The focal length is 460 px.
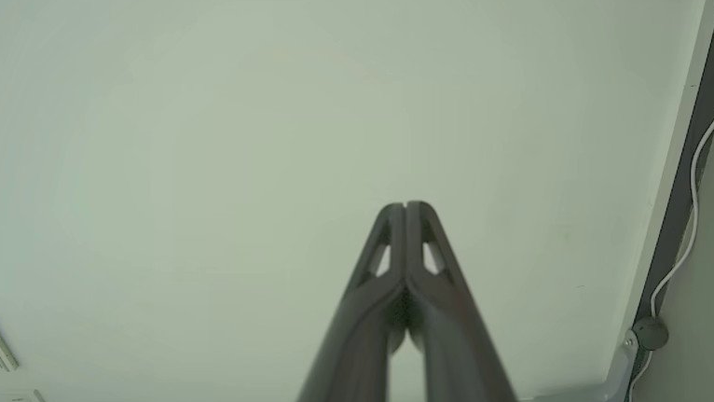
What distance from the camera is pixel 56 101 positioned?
0.613m

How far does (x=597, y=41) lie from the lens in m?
0.549

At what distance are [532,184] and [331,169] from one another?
29.2 centimetres

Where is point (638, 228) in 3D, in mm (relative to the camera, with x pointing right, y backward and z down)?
(439, -689, 43)

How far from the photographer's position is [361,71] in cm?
58.1

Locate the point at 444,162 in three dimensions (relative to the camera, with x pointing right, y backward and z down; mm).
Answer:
(124, -645, -54)

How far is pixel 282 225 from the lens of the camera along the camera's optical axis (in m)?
0.705

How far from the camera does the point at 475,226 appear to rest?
27.48 inches

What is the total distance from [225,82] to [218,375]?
1.808 ft

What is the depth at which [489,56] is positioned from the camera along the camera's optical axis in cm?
56.5

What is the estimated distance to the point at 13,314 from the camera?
81.5 centimetres

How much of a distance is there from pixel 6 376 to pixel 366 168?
2.599 ft

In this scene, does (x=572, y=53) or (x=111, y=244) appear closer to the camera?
(x=572, y=53)

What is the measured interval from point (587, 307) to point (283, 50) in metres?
0.642

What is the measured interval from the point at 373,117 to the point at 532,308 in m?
0.439

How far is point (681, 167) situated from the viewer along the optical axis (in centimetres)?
62.1

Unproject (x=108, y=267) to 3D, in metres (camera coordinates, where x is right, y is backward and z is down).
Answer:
(-0.384, -0.753, 0.102)

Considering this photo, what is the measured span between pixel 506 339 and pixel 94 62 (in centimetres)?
75.6

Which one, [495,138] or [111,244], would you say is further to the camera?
[111,244]

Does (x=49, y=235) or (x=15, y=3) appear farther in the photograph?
(x=49, y=235)

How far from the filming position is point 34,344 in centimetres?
84.9
